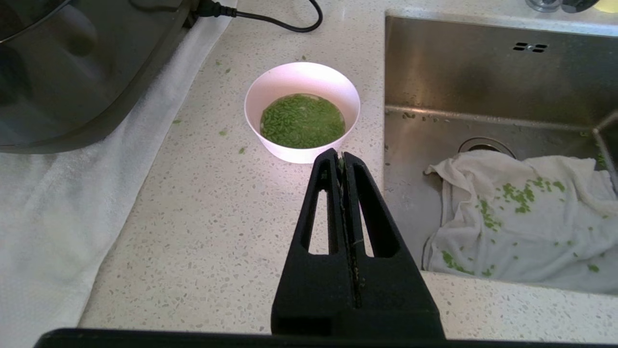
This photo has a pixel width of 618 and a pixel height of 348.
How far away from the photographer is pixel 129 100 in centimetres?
27.5

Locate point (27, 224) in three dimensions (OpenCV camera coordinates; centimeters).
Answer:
(-26.2, 4.8, 28.6)

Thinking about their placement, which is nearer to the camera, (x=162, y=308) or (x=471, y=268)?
(x=162, y=308)

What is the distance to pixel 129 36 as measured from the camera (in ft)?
0.839

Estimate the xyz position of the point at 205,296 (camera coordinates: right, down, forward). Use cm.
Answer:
(-8.4, 9.9, 25.0)

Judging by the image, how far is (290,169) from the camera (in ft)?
1.021

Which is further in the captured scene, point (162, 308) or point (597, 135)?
point (597, 135)

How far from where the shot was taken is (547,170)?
504mm

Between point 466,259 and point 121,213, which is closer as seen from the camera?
point 121,213

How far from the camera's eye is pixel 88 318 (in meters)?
0.242

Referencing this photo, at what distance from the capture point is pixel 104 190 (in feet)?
0.976

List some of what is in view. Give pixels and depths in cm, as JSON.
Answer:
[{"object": "bowl", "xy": [299, 77], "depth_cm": 33.8}]

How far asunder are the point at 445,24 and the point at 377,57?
152 mm

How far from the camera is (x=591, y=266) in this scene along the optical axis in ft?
1.441

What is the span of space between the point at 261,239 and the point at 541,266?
41.0 centimetres

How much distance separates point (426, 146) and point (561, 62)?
0.233 m

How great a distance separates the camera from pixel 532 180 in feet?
1.631

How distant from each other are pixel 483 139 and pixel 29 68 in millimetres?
603
